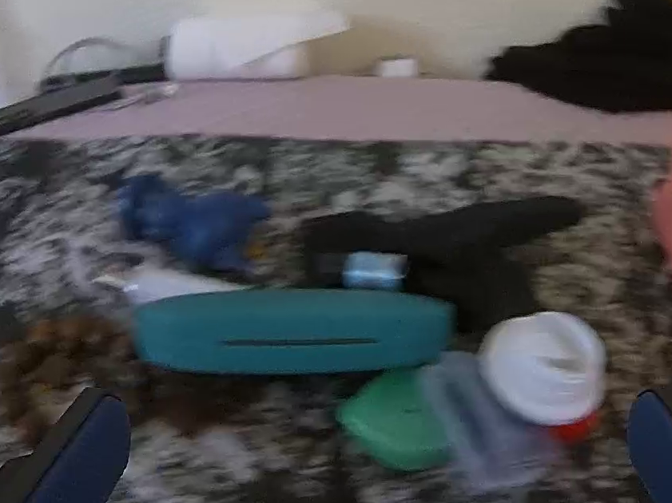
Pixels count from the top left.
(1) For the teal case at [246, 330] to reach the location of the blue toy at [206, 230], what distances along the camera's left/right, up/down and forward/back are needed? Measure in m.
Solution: Left by 0.049 meters / up by 0.043 meters / forward by 0.099 meters.
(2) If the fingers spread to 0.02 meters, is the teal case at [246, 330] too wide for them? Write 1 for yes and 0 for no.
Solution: 1
